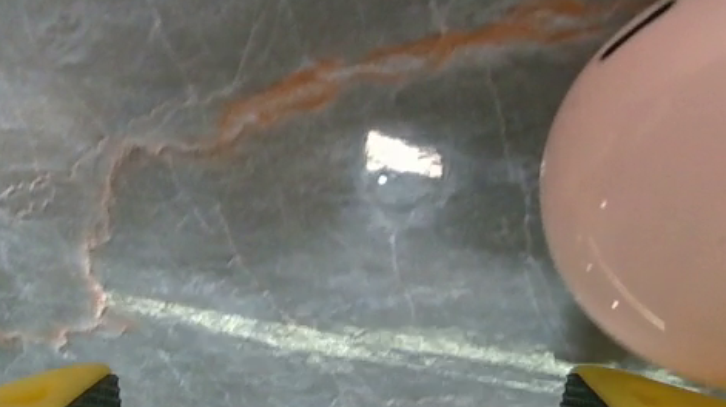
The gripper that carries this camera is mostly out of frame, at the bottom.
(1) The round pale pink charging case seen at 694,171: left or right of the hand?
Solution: Pretty sure it's right.
